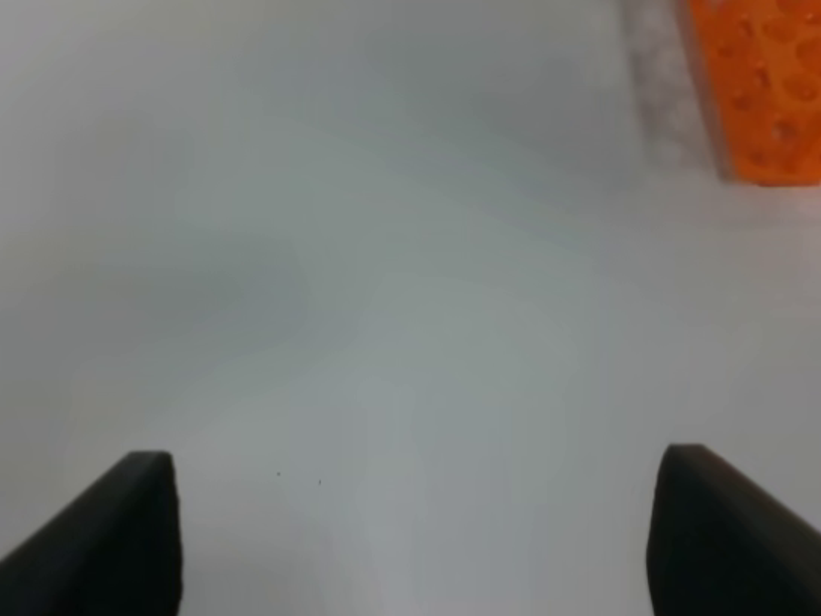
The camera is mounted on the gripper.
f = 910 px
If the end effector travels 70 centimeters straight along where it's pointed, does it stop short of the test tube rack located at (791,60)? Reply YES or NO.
NO.

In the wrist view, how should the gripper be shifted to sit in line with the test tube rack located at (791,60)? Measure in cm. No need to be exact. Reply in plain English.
18 centimeters to the right and 1 centimeter up, then it's aligned.

